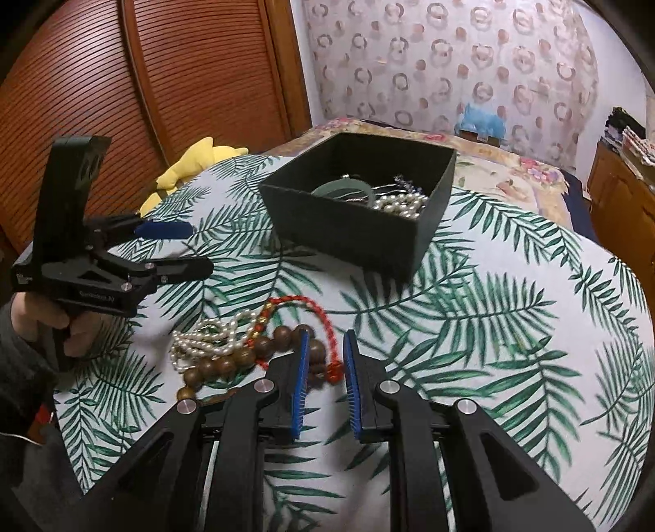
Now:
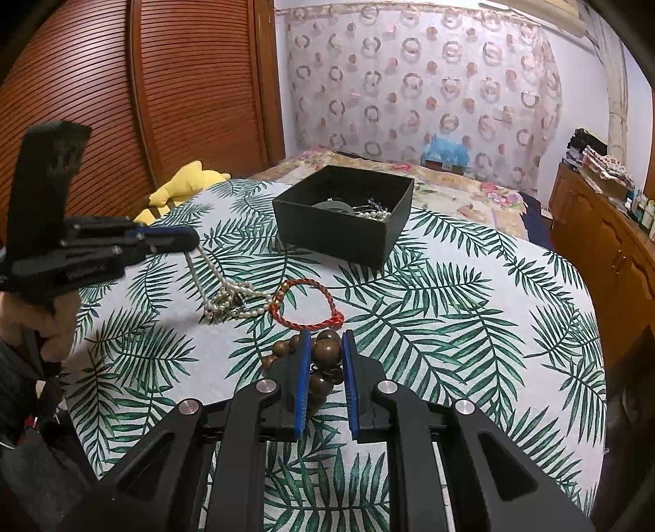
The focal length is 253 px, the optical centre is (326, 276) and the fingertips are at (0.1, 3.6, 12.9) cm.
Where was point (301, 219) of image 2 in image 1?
[298, 210]
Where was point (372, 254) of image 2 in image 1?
[397, 261]
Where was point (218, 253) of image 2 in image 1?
[203, 253]
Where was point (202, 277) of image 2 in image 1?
[180, 288]
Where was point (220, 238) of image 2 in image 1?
[208, 232]
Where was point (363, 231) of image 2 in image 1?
[385, 229]
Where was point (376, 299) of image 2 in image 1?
[398, 335]
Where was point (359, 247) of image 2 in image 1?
[378, 251]
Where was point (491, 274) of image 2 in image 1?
[555, 293]
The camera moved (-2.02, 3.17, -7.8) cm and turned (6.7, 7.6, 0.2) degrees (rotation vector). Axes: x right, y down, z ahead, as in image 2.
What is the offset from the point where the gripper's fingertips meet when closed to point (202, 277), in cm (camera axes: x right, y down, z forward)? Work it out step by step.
Same point in image 1: (180, 288)
Lens distortion: too large to triangulate
Depth by eye ≈ 26.0 cm
Right of the camera ≈ -13.9 cm
Down from the camera ≈ 0.1 cm
From the fingertips = (right, down, depth) − fingertips = (-13.9, 0.1, 26.0) − (0.1, 3.6, 12.9) = (-14.0, -3.5, 13.1) cm
If I closed now, would that point be between the fingertips? no
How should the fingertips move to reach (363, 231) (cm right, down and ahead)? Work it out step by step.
Same point in image 1: (385, 229)
Lens distortion: small
Corrected for the turn = (385, 229) rotated by (-6.7, -7.6, -0.2) degrees = (350, 260)
Shift in y = 260 − 231 = 29 px
Pixels from centre = 260 − 276 = -16 px
Depth = (focal length × move down − pixels from centre × move ahead) / shift = (253 × 3.17 − (-16) × (-7.8)) / 29 = (802.01 − 124.8) / 29 = 677.21 / 29 = 23.4 cm
Right of the camera = (x − centre x) × depth / focal length = (363 − 326) × 23.4 / 253 = 3.4 cm
Down from the camera = (y − centre y) × depth / focal length = (231 − 276) × 23.4 / 253 = -4.2 cm
From the fingertips = (right, down, depth) − fingertips = (3.4, -4.2, 23.4) − (0.1, 3.6, 12.9) = (3.3, -7.8, 10.5) cm
If I closed now, would that point be between the fingertips? no
